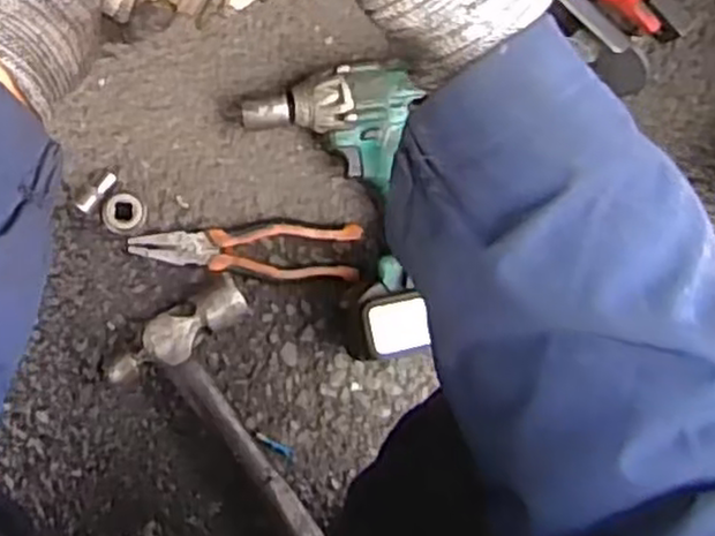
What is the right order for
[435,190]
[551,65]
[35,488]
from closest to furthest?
[551,65] < [435,190] < [35,488]

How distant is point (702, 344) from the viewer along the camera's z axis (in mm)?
282

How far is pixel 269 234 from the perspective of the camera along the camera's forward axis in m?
0.71

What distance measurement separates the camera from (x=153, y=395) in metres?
0.69

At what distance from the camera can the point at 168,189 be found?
0.70m

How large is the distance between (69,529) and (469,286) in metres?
0.53

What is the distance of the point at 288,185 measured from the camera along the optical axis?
0.72 m

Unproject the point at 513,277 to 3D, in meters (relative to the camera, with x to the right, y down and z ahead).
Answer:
(0.051, 0.003, 0.281)

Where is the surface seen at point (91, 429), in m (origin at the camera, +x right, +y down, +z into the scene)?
(-0.226, 0.138, 0.684)

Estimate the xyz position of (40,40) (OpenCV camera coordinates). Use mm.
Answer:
(-115, -83, 288)

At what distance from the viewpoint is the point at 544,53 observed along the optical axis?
10.77 inches

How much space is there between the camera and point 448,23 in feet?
0.87

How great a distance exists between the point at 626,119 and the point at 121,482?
1.807 feet

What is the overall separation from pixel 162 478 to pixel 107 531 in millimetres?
63

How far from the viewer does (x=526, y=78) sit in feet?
0.89

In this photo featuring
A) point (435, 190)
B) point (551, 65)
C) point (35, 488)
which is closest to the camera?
point (551, 65)

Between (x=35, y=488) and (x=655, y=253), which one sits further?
(x=35, y=488)

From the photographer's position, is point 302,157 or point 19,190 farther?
point 302,157

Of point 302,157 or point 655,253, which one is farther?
point 302,157

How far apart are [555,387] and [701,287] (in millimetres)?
61

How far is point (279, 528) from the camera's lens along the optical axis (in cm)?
69.9

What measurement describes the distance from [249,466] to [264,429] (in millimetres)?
44

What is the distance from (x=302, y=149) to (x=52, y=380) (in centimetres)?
29.4
